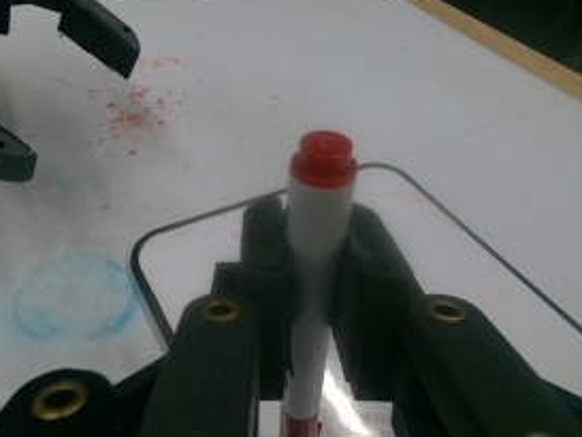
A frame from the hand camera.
Q: What is the distance between the camera and the surface at column 482, row 165 in centimeters? Just the number.
A: 29.5
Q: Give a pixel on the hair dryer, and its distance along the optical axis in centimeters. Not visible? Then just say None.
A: None
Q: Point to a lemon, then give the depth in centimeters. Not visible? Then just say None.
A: None
Q: Depth to the red marker, please. Use centimeters. Just the number. Not visible? Then just say None.
A: 8.7
Q: Calculate the distance from the surface at column 126, row 154 to the surface at column 231, row 305. Use centimeters. Just the number.
A: 20.3
